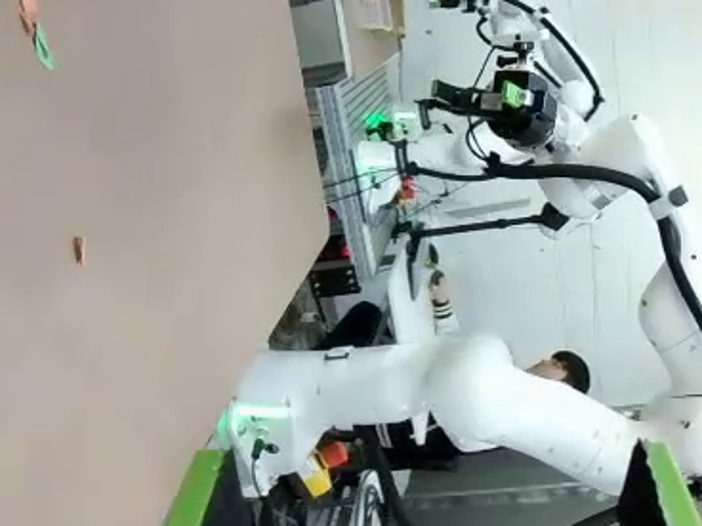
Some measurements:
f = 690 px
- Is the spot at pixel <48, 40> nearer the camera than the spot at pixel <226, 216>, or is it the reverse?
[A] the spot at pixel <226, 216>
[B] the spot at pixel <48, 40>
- [B]
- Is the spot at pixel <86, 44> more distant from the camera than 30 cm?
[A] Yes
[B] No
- [A]
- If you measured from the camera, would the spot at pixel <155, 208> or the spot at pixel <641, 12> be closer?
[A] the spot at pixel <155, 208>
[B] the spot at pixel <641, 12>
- [A]
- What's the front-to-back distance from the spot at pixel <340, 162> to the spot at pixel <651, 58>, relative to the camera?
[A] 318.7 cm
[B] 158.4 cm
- [B]
